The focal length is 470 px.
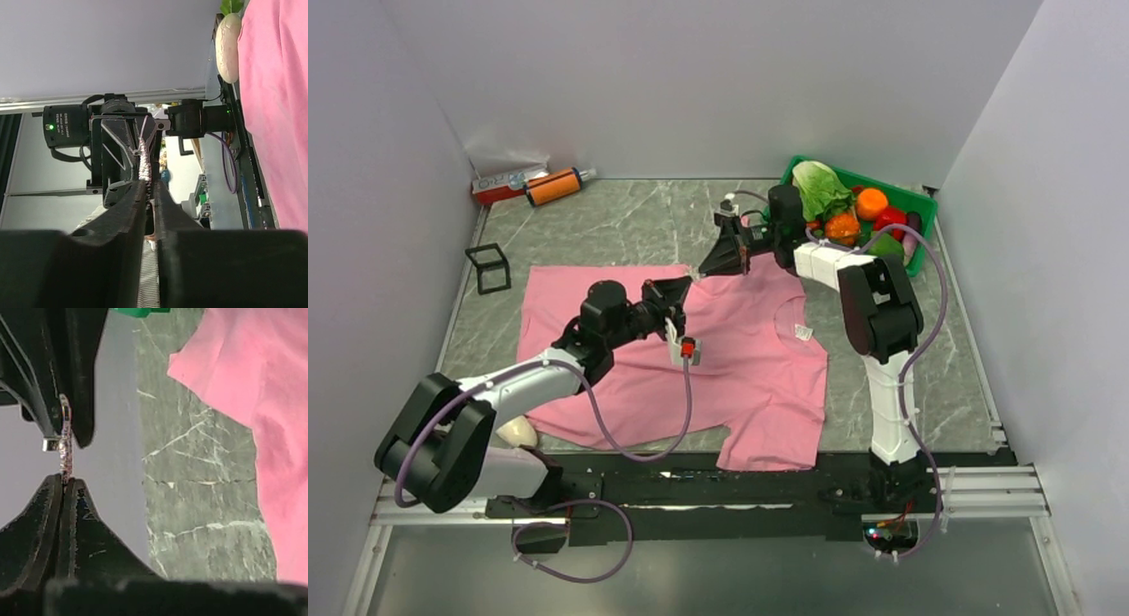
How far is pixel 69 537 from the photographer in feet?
0.312

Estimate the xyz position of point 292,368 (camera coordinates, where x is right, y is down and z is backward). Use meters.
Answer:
(0.089, -0.061, -0.317)

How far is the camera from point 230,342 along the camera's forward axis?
370 mm

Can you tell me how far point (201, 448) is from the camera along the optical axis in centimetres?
47.2

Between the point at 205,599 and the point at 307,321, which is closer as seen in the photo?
the point at 205,599

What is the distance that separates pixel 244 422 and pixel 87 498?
282mm

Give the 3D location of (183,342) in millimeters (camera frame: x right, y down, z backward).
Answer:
(30, -125, -495)

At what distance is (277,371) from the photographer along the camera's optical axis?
32.8 cm

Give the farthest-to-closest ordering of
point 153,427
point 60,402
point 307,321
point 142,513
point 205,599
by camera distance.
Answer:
point 142,513
point 153,427
point 307,321
point 60,402
point 205,599

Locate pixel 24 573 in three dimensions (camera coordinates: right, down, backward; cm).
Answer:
(-2.1, 1.8, -7.4)

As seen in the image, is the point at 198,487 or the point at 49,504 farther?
the point at 198,487

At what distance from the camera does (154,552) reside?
1.979 ft

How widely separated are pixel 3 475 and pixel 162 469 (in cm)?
19.8

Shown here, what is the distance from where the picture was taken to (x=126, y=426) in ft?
2.081

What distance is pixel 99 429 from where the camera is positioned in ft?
2.037

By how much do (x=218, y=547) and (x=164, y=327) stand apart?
0.250 metres

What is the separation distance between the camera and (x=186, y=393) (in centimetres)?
49.3

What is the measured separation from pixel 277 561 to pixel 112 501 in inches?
11.60

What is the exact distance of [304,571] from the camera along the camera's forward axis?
13.30 inches

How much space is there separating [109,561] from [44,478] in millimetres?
525

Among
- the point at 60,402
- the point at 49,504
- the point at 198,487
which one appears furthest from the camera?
the point at 198,487

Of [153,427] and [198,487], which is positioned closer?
[198,487]

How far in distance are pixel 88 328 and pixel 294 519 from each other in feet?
0.738
